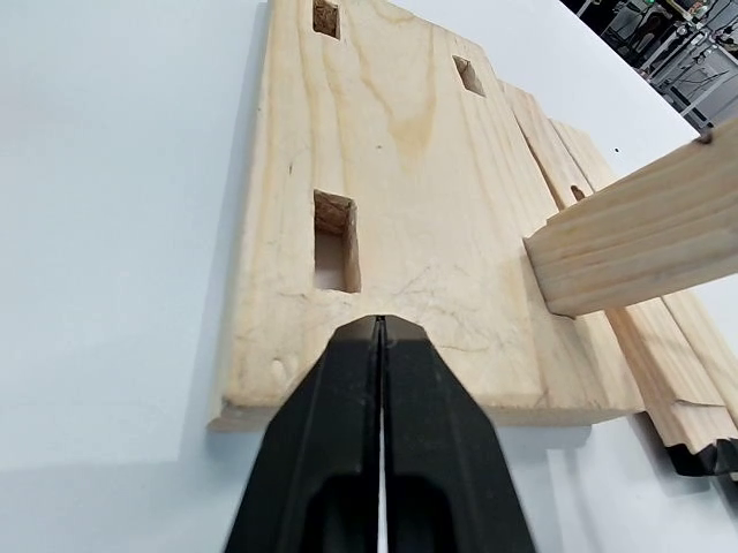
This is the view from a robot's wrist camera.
Prompt: Checking: how far is the surface at x=359, y=322 from the surface at x=284, y=269, in millimeters? Number only.
Response: 26

Prompt: The surface at x=601, y=192 — depth, in millimeters? Number only.
Response: 130

Prompt: Find the slotted seat board. Give the pixel, then the depth in millimeters.
Response: x=392, y=151, 141 millimetres

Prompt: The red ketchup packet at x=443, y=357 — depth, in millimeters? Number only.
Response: Not in view

